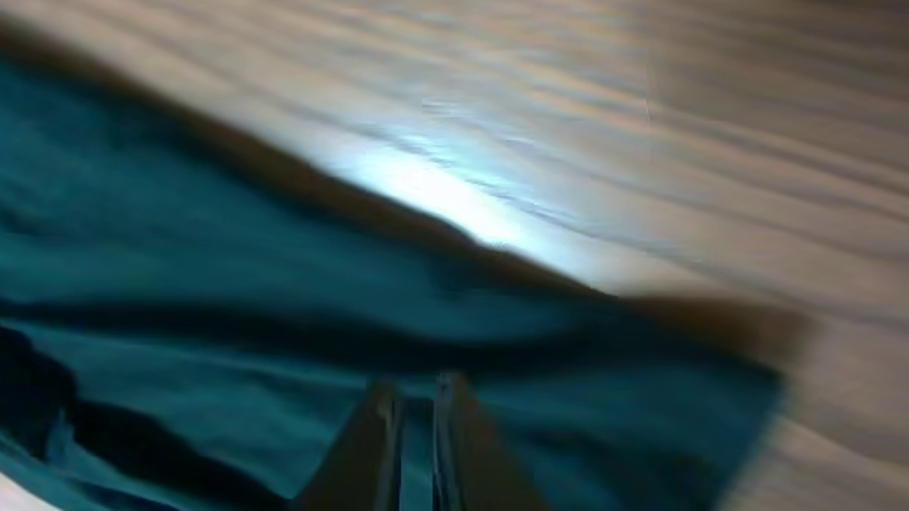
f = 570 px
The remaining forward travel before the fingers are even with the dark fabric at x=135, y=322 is 5.0 inches.
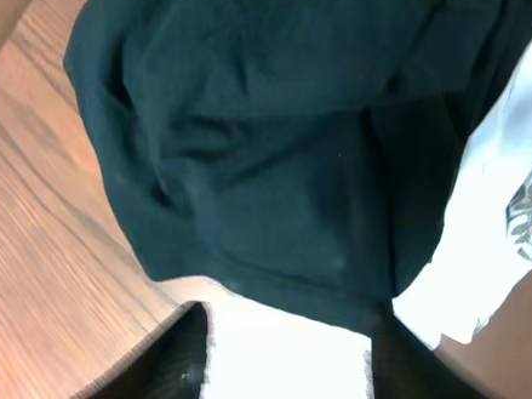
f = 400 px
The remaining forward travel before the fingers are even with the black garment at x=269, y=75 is 2.3 inches.
